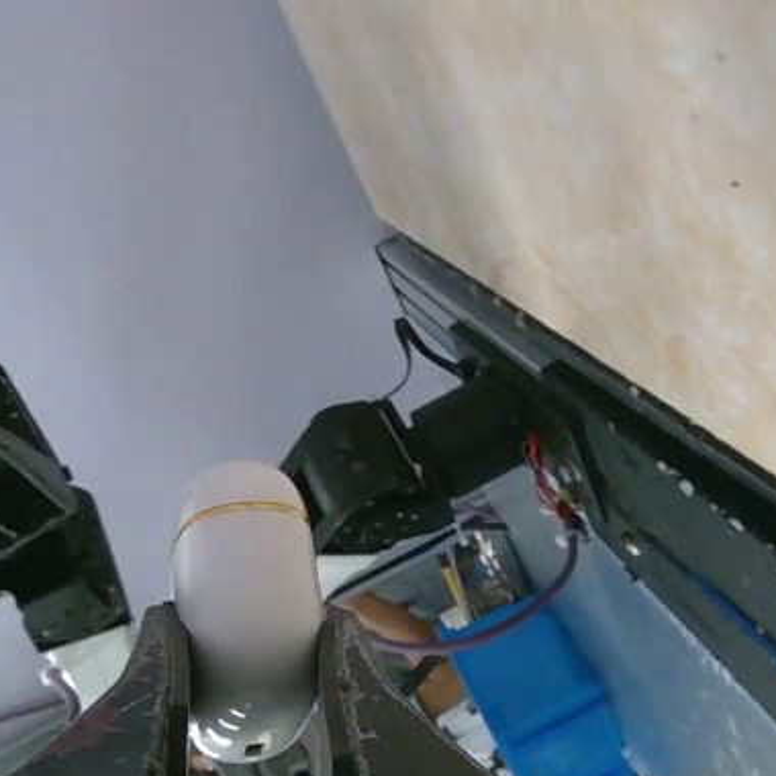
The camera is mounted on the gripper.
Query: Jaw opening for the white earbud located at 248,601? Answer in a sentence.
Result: For the white earbud located at 248,601, the width is 20 mm.
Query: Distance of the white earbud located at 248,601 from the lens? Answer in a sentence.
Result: Relative to the camera, the white earbud located at 248,601 sits at a depth of 126 mm.
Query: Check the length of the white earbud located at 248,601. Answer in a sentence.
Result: In the real world, the longest dimension of the white earbud located at 248,601 is about 45 mm.
